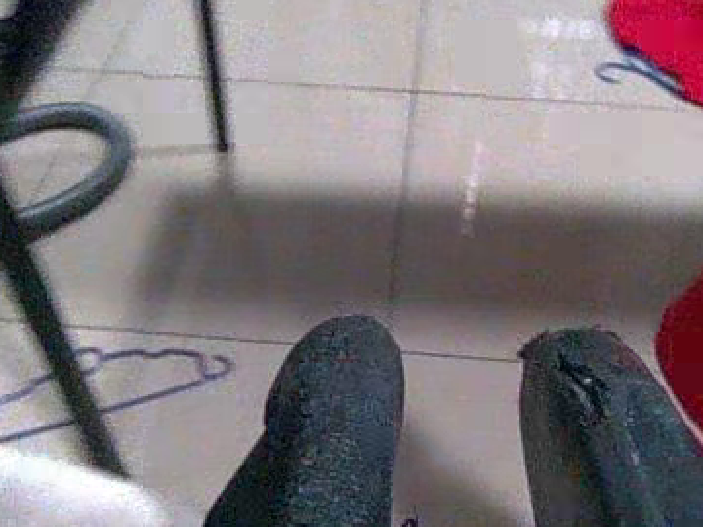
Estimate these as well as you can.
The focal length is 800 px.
The z-distance from the camera to the spot at (627,428) is 6.9cm.
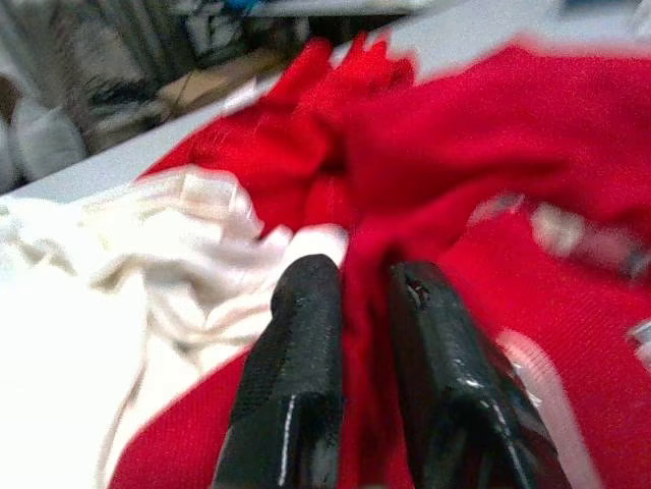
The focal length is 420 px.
The z-distance from the camera to the spot at (123,221) is 20.6cm.
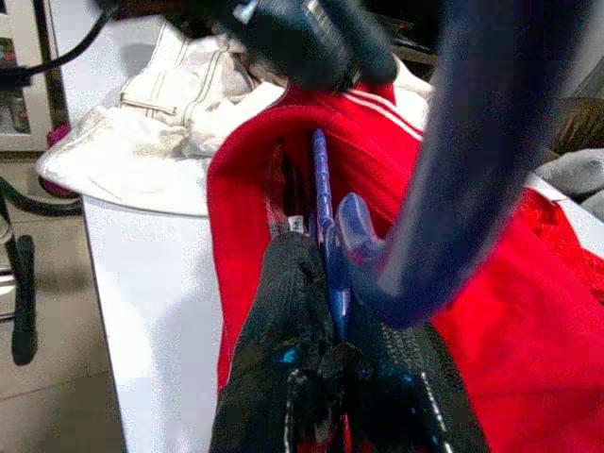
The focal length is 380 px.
The z-distance from the camera to the spot at (217,176) is 15.5cm.
